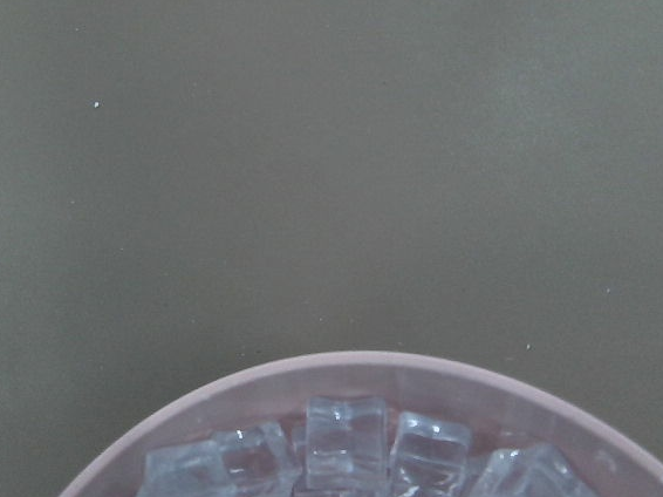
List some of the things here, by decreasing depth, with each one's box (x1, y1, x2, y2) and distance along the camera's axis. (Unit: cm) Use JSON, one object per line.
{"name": "clear plastic cube", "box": [291, 423, 307, 464], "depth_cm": 18.6}
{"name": "clear plastic cube", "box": [306, 397, 388, 490], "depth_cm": 18.0}

